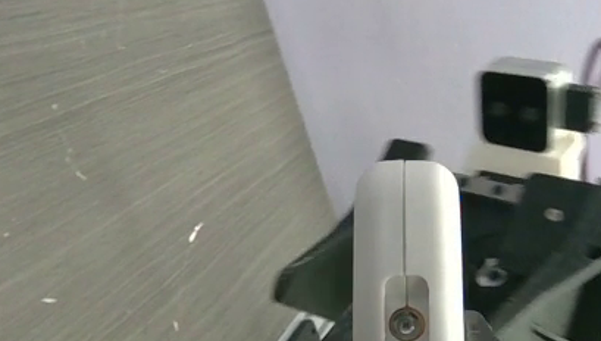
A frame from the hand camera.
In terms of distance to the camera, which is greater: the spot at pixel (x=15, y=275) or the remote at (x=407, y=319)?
the spot at pixel (x=15, y=275)
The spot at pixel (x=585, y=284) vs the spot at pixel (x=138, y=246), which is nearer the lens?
the spot at pixel (x=585, y=284)
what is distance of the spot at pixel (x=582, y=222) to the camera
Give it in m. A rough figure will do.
0.25 m
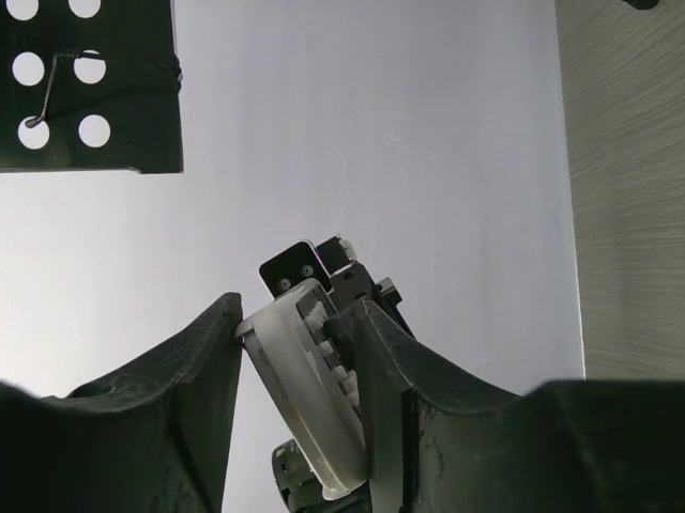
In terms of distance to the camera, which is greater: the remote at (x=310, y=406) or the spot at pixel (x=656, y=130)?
the spot at pixel (x=656, y=130)
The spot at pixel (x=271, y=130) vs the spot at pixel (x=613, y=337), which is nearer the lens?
the spot at pixel (x=613, y=337)
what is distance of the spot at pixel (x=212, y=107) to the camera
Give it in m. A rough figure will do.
0.70 m
